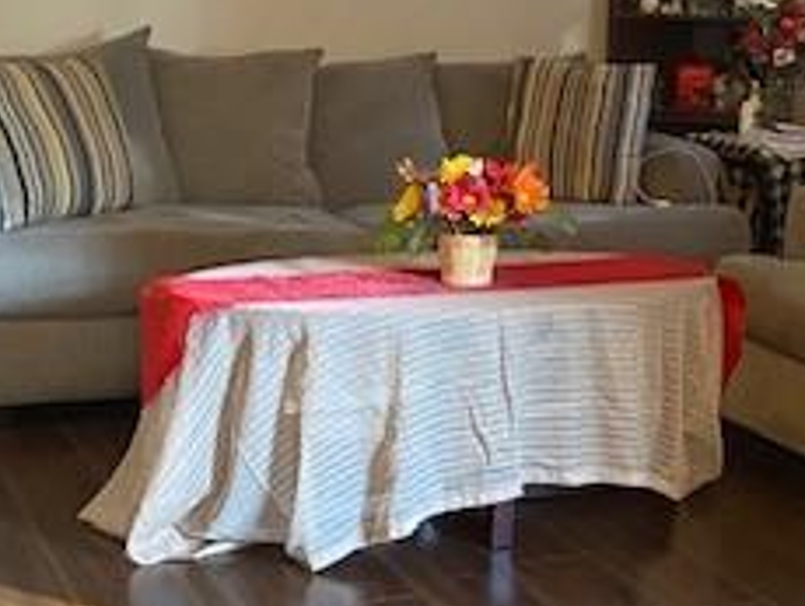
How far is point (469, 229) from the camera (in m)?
3.588
